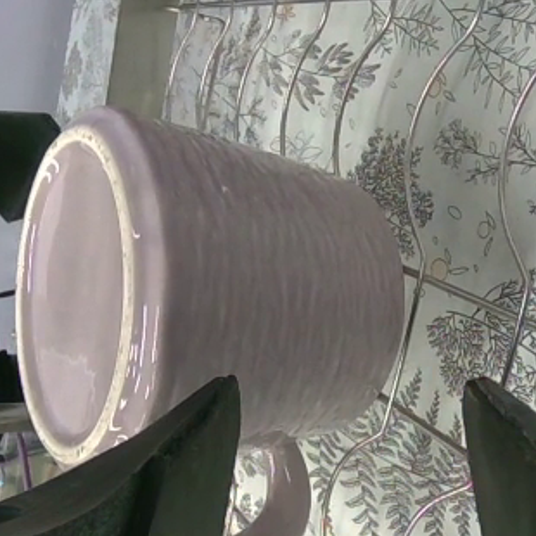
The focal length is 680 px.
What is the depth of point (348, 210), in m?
0.20
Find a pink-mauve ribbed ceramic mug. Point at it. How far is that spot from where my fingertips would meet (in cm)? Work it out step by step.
Where the fingertips would meet: pixel (352, 390), depth ≈ 14.9 cm
Pink-mauve ribbed ceramic mug: pixel (189, 258), depth ≈ 14.8 cm
Forward = object depth − fingertip depth = 14.8 − 14.9 = -0.1 cm
Right of the fingertips ≈ -3.6 cm
Down from the fingertips ≈ -2.9 cm
Total distance = √(forward² + right² + down²) = √((-0.1)² + (-3.6)² + (-2.9)²) = 4.6 cm
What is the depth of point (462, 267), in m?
0.25
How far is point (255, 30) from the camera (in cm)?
38.1
